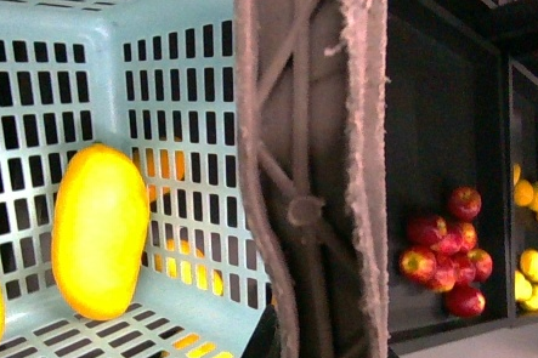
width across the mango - 0.06 m
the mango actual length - 0.11 m
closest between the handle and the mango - The handle
